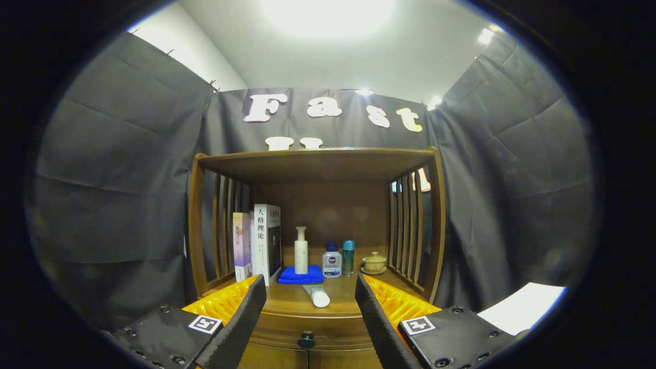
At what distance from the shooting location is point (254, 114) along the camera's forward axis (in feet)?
3.764

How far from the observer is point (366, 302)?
0.104 meters

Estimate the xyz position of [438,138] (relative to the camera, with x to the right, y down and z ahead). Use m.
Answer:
(0.926, -0.459, 1.382)

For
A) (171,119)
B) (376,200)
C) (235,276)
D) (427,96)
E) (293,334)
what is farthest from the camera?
(427,96)

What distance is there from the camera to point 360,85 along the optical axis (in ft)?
6.378

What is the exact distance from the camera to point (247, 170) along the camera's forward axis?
47.6 cm

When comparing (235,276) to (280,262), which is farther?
(280,262)

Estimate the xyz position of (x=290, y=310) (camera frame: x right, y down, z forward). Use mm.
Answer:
(-74, 298, 308)

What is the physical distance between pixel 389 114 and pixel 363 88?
0.864m

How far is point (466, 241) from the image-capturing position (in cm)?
83.5

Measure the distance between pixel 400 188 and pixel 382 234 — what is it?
0.690 ft

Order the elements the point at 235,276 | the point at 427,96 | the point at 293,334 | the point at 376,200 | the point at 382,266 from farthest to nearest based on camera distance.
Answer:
the point at 427,96 > the point at 376,200 > the point at 382,266 > the point at 235,276 > the point at 293,334

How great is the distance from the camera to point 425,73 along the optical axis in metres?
1.616

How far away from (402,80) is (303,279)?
2328 mm

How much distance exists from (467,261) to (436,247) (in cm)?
78.7

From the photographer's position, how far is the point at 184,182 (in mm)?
794

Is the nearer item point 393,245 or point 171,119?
point 393,245

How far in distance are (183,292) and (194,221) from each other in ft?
2.252

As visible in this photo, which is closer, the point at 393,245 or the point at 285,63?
the point at 393,245

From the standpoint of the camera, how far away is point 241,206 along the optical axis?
583 millimetres

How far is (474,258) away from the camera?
745mm

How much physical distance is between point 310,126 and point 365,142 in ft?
1.213

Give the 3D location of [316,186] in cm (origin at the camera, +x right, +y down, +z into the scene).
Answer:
(-4.4, 0.7, 70.0)
